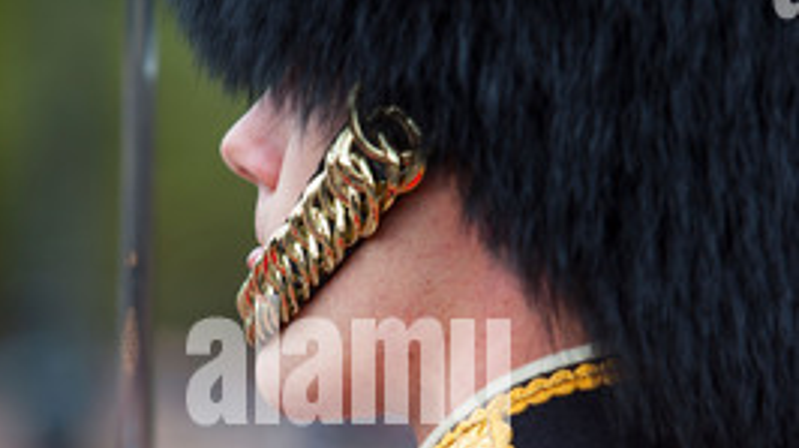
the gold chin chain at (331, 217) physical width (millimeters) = 24
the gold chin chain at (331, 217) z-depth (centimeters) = 86.5
